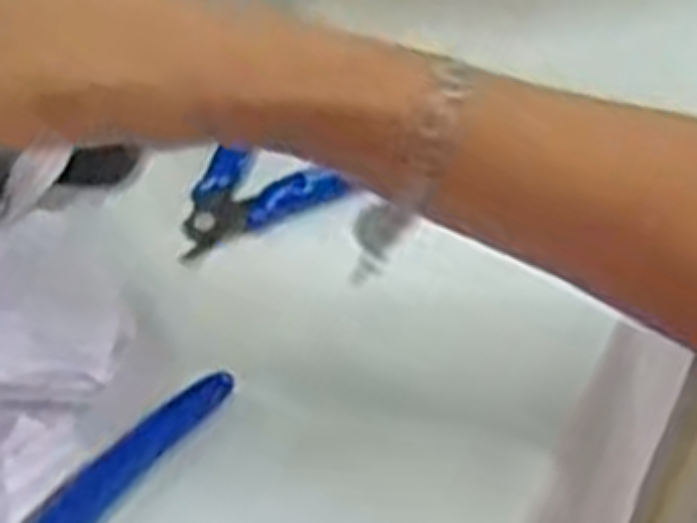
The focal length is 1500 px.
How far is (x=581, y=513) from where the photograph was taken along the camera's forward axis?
18.40 inches

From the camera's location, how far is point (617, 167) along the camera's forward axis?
38.0cm

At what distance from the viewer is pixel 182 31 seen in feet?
1.170

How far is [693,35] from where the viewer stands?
645 mm

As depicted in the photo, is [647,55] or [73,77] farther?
[647,55]

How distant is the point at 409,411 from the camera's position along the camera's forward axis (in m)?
0.490

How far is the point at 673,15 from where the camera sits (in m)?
0.636

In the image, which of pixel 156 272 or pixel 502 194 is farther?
pixel 156 272

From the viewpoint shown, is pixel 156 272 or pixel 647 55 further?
pixel 647 55

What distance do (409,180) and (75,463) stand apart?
156mm

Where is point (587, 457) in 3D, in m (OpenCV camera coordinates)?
(0.074, 0.061, 0.467)

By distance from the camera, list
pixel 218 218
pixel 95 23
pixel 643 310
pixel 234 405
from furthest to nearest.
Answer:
1. pixel 218 218
2. pixel 234 405
3. pixel 643 310
4. pixel 95 23

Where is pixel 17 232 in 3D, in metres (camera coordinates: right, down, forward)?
(-0.111, -0.010, 0.512)

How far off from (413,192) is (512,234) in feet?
0.097

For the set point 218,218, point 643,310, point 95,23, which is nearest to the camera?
point 95,23

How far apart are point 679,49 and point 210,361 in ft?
0.888

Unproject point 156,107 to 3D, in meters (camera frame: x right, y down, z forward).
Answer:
(-0.047, -0.038, 0.370)

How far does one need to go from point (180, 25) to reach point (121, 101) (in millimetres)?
26

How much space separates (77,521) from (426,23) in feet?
0.875

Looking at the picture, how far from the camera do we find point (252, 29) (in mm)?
358

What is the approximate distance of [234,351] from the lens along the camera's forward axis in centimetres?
50.6

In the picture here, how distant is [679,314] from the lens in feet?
1.315

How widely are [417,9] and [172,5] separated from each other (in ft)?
0.930
